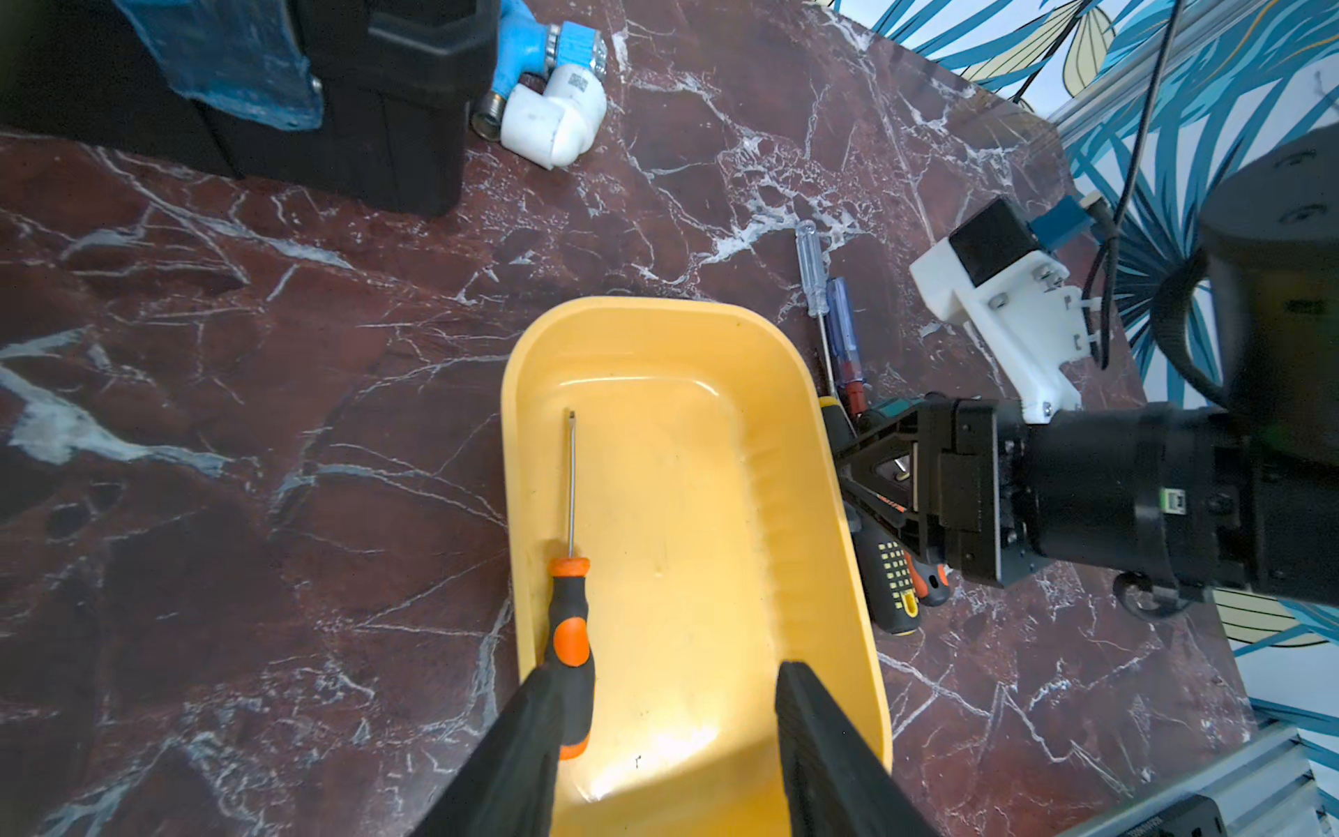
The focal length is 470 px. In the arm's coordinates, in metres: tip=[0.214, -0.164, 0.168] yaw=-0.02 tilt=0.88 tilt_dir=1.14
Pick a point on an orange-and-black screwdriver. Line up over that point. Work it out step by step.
Orange-and-black screwdriver: at (569, 655)
Going straight down, the gripper lands at: (531, 624)
Offset right in the picture ≈ 0.014 m
Offset up in the picture ≈ -0.011 m
Picture right, in the arm's axes = (cos(yaw), sin(yaw)) = (cos(-0.02), sin(-0.02)) = (1.000, -0.020)
Picture up, in the arm's axes = (-sin(yaw), cos(yaw)) = (0.020, 1.000)
Move = offset right · picture right + offset up · picture up = 0.014 · (1.000, -0.020) + (-0.011) · (0.020, 1.000) = (0.014, -0.011) m
Target = tip + move = (0.214, -0.164) + (0.014, -0.011) = (0.228, -0.175) m
Distance to move = √(0.014² + (-0.011)²) = 0.018 m
Lined up before the move (within 0.02 m)? 0.018 < 0.02, so yes
